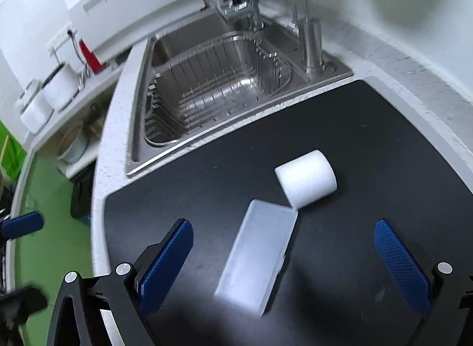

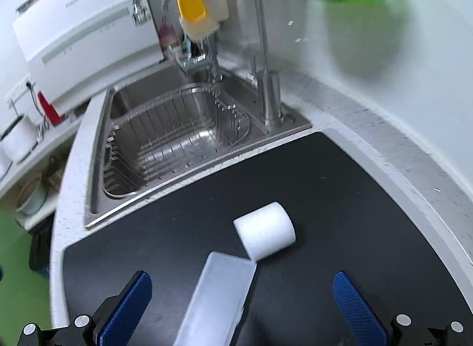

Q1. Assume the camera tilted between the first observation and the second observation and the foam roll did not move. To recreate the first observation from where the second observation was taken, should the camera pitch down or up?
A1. down

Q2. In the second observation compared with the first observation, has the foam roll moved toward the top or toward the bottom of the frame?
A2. toward the bottom

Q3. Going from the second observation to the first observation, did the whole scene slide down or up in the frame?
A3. up

